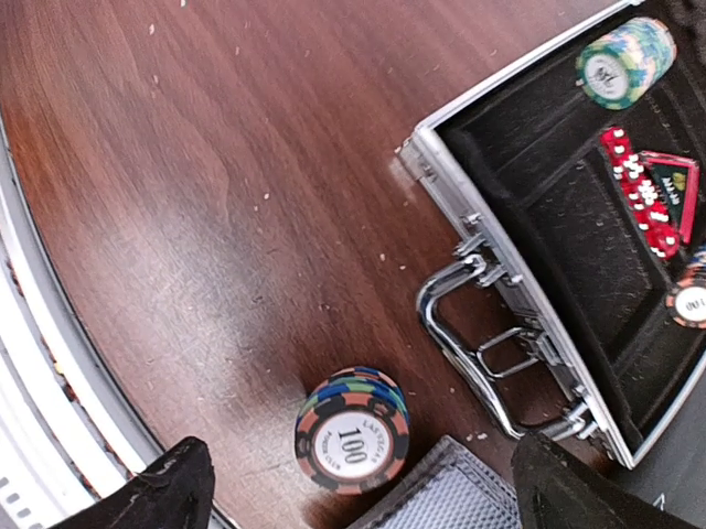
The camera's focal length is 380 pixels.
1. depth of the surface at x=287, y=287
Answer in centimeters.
15.4 cm.
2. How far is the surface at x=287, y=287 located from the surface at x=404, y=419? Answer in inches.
2.8 in.
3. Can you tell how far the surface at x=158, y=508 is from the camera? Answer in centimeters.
6.2 cm.
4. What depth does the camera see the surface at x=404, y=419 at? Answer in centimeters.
12.1 cm.
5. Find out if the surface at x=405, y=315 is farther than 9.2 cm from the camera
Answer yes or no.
Yes.
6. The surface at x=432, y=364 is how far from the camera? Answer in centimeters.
16.2 cm.
